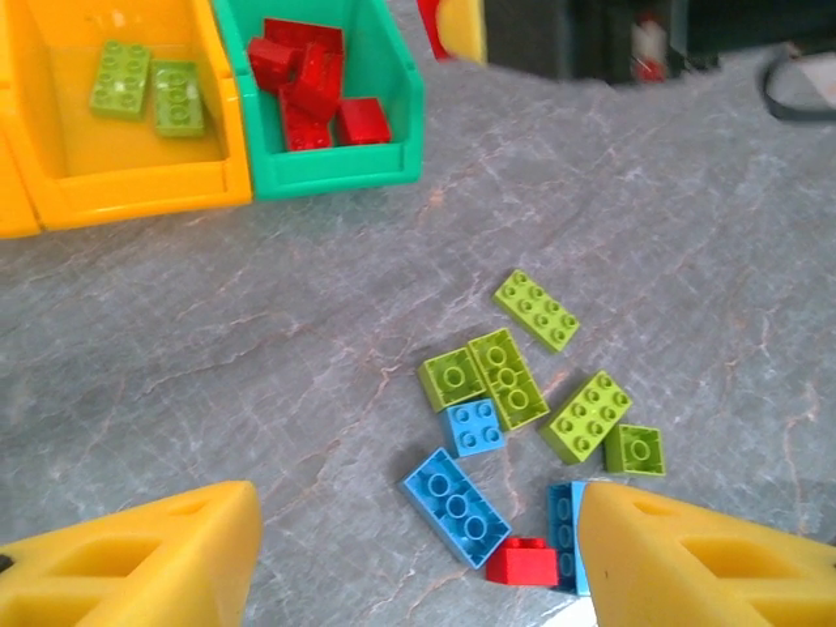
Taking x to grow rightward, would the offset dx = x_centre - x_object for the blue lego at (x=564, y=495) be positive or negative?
negative
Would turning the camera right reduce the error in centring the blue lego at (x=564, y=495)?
yes
